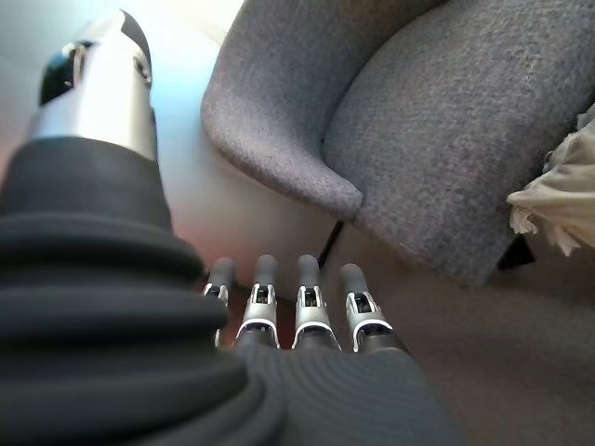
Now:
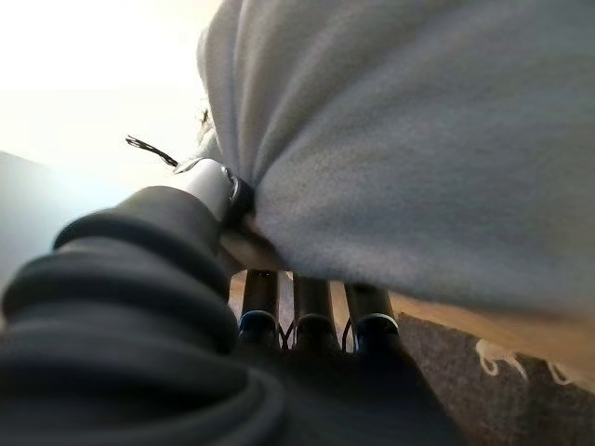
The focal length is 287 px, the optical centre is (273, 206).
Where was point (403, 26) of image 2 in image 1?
out of view
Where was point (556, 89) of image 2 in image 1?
out of view
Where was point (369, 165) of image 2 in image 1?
out of view
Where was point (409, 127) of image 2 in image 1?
out of view
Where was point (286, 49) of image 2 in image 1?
out of view
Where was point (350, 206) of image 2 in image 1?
out of view
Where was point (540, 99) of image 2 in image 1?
out of view
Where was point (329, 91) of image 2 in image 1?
out of view
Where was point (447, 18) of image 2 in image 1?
out of view
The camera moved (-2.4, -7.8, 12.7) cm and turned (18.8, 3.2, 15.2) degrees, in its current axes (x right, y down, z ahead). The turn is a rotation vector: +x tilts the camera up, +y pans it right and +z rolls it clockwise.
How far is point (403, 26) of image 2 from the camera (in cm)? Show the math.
In image 1: out of view, so can't triangulate
Depth by eye ≈ 7.4 cm
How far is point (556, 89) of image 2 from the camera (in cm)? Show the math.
In image 1: out of view, so can't triangulate
Depth by eye ≈ 6.4 cm
